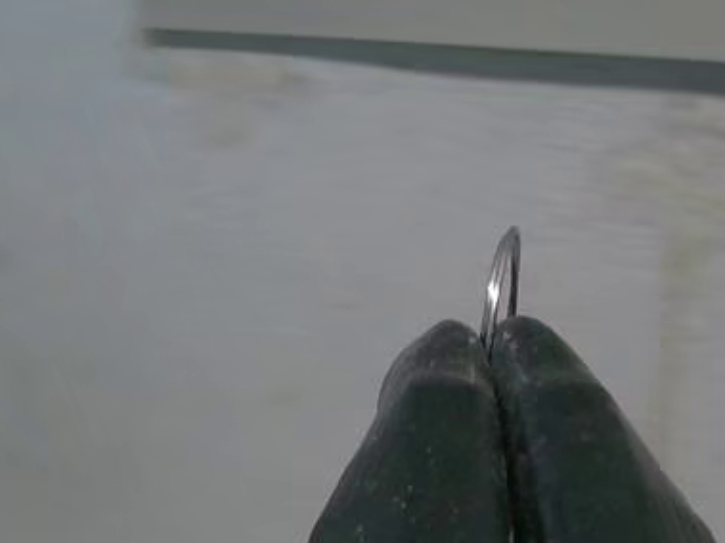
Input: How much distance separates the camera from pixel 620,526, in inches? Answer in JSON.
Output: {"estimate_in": 2}
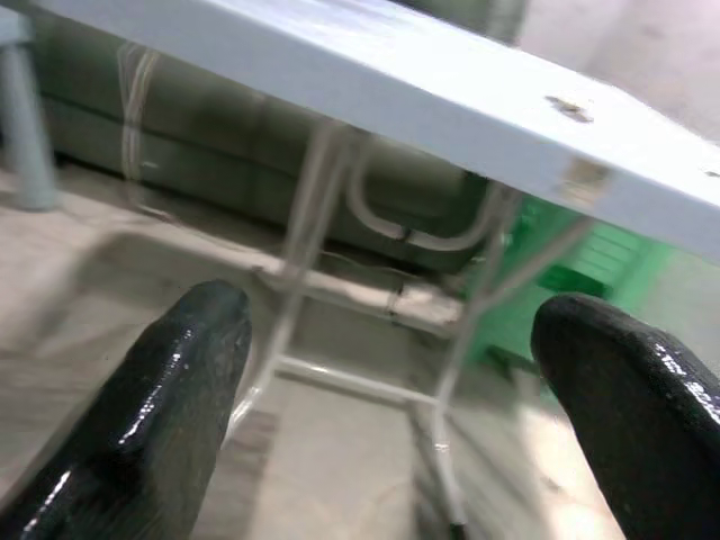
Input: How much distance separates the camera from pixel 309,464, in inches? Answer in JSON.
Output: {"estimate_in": 34}
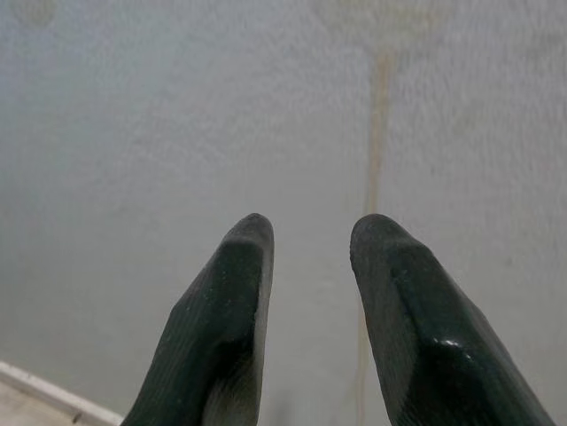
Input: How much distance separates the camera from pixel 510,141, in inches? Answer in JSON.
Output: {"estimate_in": 7}
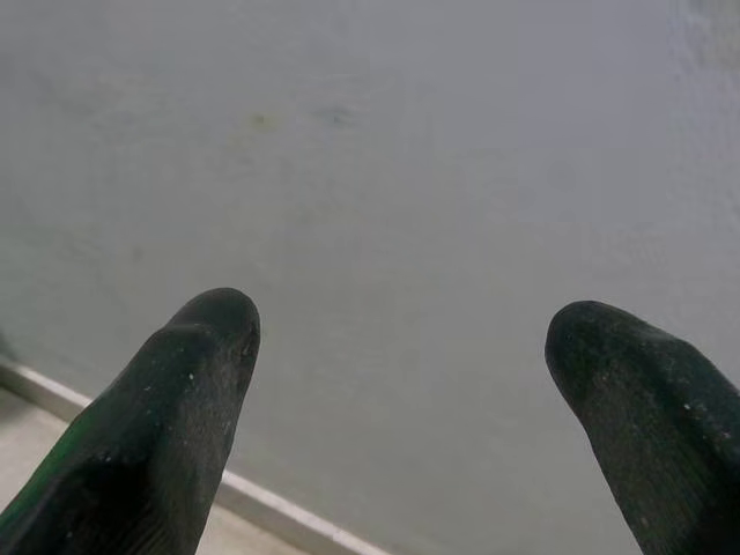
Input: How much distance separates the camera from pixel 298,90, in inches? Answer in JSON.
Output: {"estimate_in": 15}
